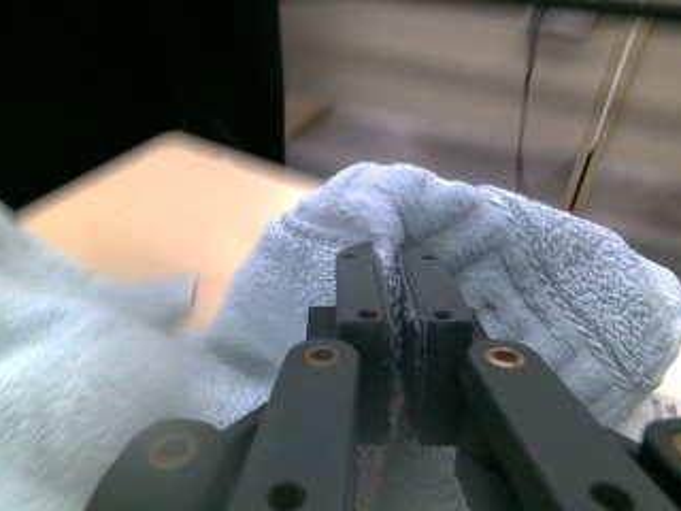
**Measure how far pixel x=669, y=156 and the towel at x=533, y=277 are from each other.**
Around 1.43 metres

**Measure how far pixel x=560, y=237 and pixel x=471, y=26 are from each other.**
Around 1.31 metres

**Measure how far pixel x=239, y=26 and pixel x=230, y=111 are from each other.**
Around 0.23 metres

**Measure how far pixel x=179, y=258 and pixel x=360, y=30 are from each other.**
Around 1.22 metres

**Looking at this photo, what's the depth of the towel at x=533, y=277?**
Around 0.14 metres

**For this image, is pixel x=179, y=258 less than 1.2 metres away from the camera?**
Yes

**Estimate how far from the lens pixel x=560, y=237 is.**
Around 0.15 metres

